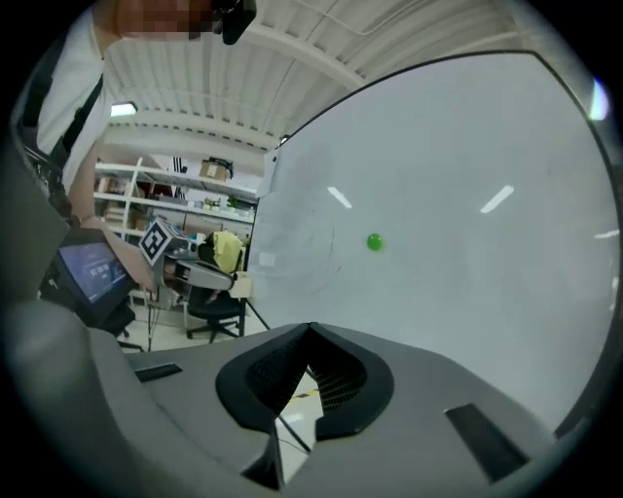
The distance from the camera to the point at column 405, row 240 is 234 mm.
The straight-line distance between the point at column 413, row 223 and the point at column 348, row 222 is 143 mm.
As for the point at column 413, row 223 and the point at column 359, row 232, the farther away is the point at column 359, row 232.
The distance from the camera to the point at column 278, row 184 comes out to 634 mm.
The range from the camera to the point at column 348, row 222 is 332 mm.
